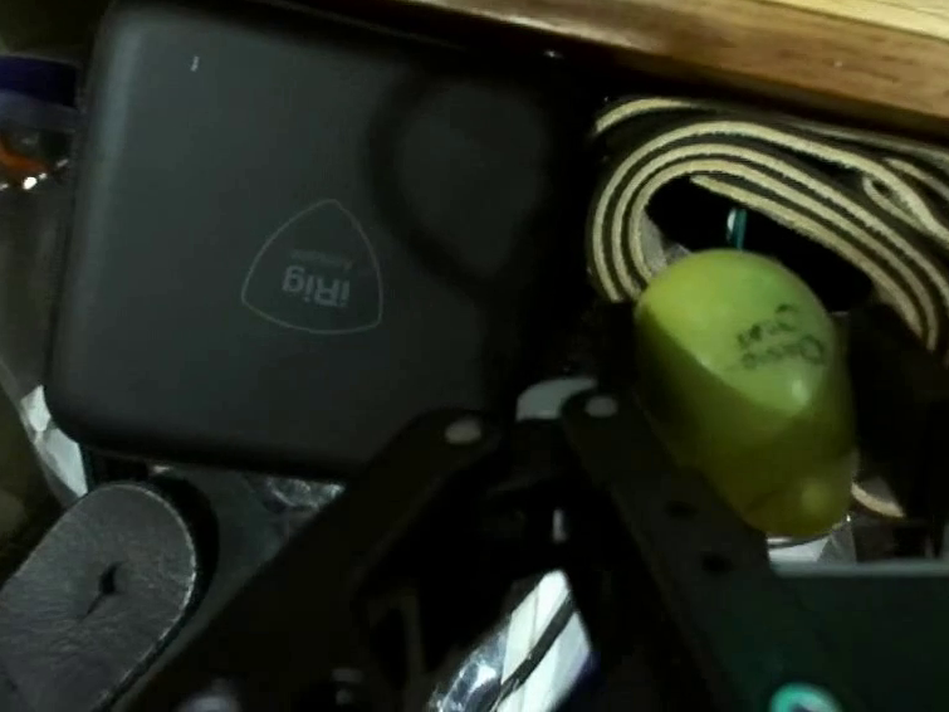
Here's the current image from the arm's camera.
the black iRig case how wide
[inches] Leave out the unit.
4.9
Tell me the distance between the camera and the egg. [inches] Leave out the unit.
6.0
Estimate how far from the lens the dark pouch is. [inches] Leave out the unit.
10.1
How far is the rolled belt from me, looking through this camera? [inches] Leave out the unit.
9.4
